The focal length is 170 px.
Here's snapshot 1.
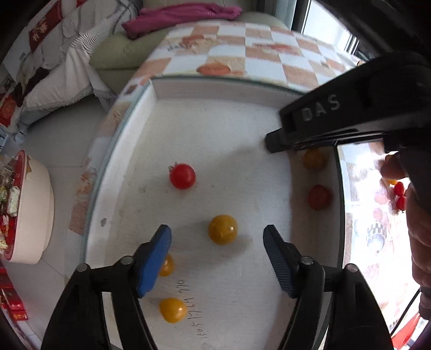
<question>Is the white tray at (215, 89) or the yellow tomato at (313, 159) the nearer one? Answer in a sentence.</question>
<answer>Between the white tray at (215, 89) and the yellow tomato at (313, 159), the one more in the foreground is the yellow tomato.</answer>
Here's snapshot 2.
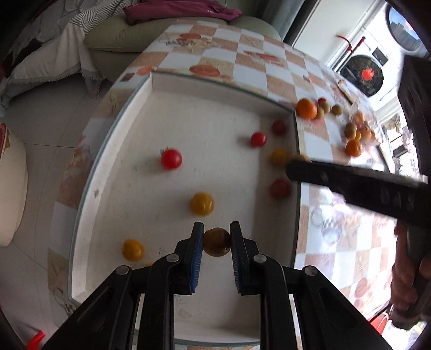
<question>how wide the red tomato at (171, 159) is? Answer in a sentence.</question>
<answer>The red tomato at (171, 159) is roughly 2.3 cm across.</answer>
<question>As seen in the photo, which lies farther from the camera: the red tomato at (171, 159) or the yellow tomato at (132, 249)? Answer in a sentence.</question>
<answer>Of the two, the red tomato at (171, 159) and the yellow tomato at (132, 249), the farther is the red tomato.</answer>
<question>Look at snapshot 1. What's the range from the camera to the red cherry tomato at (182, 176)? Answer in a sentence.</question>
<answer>Relative to the camera, the red cherry tomato at (182, 176) sits at a depth of 13.0 cm.</answer>
